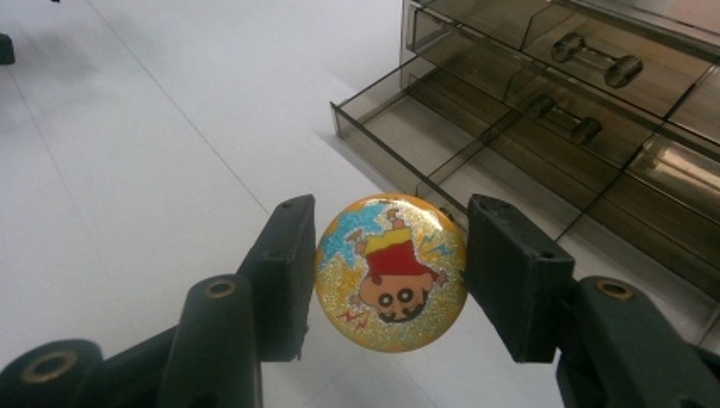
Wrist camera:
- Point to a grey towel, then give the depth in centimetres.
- I can't tell, because I don't see any grey towel.
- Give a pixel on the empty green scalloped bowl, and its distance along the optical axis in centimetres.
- There isn't an empty green scalloped bowl in this view.
